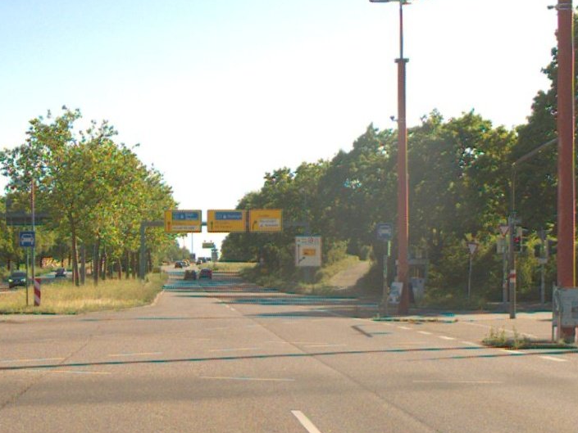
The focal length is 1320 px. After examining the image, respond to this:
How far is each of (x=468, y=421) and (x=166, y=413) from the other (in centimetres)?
333

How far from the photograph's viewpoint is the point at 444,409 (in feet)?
51.8

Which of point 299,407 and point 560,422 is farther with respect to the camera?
point 299,407

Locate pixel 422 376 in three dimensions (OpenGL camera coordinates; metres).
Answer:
(2.05, -2.35, -20.56)

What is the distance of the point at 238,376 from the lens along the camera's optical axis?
2008cm

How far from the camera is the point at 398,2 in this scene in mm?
56137

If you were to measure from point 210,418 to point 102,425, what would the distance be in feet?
4.52

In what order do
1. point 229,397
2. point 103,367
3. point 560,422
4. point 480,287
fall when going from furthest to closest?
point 480,287, point 103,367, point 229,397, point 560,422

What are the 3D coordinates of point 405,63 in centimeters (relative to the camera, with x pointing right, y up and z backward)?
(478, 607, -5595)

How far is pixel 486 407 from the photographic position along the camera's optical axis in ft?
52.9

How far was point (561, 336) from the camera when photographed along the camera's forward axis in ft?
102

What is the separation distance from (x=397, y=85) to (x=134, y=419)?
42869mm

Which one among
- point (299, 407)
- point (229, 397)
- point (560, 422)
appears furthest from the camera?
point (229, 397)

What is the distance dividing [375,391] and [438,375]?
113 inches

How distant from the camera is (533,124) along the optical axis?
235 ft

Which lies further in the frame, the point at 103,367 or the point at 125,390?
the point at 103,367

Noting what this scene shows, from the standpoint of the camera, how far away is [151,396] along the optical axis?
1684cm

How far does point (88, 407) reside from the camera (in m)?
15.3

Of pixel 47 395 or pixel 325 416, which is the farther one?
pixel 47 395

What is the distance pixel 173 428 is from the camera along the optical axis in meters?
13.4

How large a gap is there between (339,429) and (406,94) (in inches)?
1699

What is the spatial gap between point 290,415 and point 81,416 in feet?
7.65

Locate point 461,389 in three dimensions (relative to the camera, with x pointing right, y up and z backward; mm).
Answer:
(2362, -2271, -18432)
